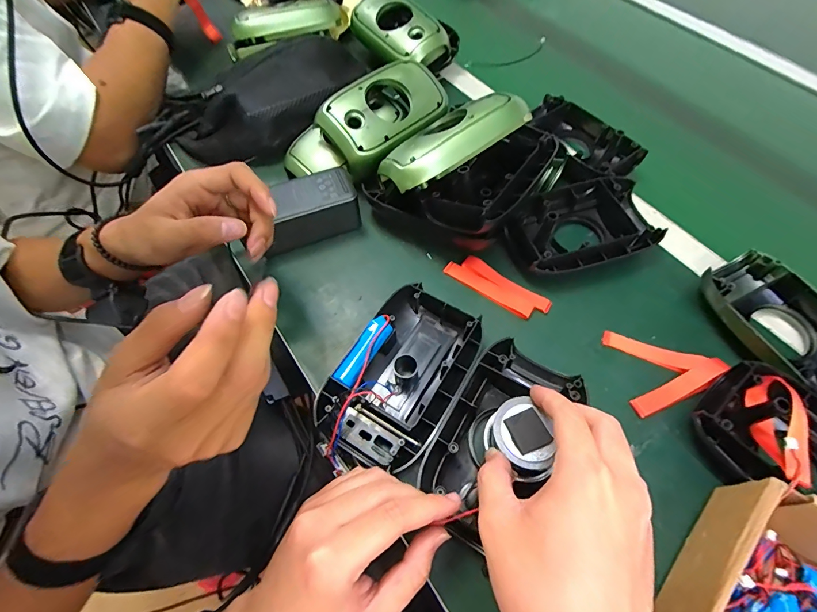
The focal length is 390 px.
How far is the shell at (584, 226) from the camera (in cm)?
42.5
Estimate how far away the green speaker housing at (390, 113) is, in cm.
45.7
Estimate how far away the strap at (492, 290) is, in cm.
40.7
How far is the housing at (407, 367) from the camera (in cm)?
33.6
